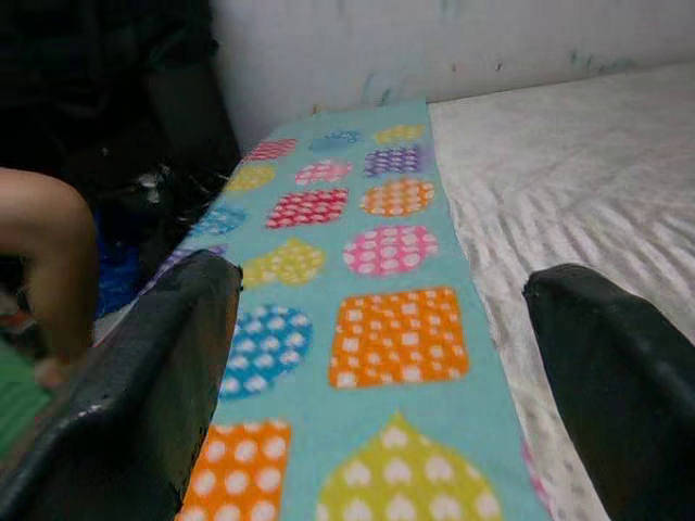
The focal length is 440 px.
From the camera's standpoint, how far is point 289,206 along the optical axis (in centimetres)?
80.8

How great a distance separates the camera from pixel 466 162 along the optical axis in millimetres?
849

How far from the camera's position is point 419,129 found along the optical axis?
3.406 feet

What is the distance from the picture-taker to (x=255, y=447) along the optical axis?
38.9cm

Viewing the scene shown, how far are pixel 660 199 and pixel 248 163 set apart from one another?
2.656ft

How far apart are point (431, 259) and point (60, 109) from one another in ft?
3.06

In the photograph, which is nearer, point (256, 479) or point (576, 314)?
point (576, 314)

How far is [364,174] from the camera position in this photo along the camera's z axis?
0.87 meters

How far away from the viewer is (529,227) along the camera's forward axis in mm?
617

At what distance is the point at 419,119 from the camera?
3.583 ft

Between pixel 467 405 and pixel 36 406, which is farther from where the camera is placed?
pixel 36 406

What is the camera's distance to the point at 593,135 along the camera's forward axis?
84.2cm

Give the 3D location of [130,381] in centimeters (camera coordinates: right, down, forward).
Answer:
(-2.8, 1.6, 5.6)

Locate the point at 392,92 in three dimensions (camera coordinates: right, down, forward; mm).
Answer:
(128, -472, 1276)

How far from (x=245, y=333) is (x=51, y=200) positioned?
0.44 m

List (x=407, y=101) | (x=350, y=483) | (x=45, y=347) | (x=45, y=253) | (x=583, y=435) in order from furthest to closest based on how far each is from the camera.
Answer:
1. (x=407, y=101)
2. (x=45, y=347)
3. (x=45, y=253)
4. (x=350, y=483)
5. (x=583, y=435)

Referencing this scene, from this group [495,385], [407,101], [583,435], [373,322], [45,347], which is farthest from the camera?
[407,101]

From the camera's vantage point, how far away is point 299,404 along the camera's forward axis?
0.42 meters

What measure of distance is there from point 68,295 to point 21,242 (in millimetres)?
129

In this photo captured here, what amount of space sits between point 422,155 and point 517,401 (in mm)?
614

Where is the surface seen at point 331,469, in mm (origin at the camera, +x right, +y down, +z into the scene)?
(-13, 171, 358)

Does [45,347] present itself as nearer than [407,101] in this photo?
Yes

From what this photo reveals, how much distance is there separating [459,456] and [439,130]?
0.83 meters
